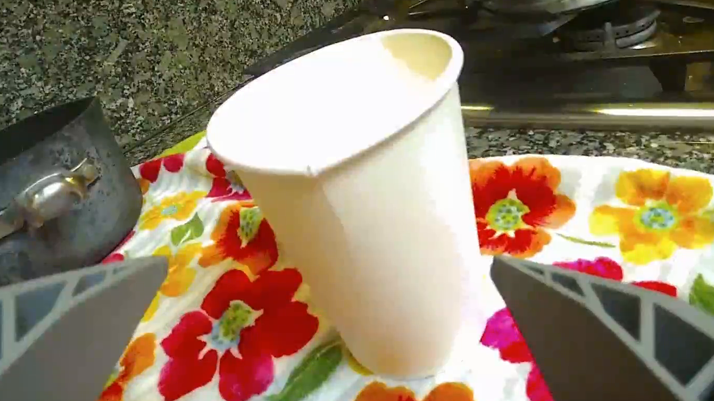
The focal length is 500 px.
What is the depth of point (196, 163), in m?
0.40
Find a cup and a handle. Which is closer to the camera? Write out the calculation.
Cup: at (380, 266), depth: about 14.5 cm
Handle: at (61, 191), depth: about 30.7 cm
Comparison: 14.5 < 30.7
Closer: cup
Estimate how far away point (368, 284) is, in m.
0.15
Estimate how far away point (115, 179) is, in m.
0.36
